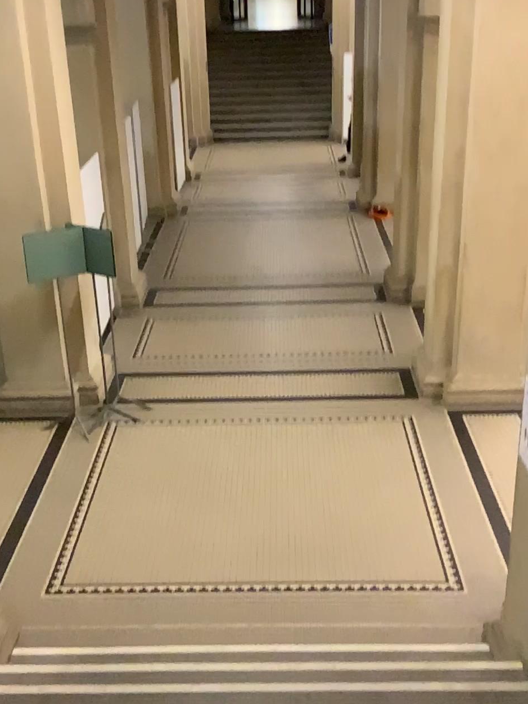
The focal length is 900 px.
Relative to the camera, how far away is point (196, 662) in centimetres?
483

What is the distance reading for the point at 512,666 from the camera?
4640mm

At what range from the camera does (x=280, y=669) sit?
4.68 meters

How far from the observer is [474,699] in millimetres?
4197

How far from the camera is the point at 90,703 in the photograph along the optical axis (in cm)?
420
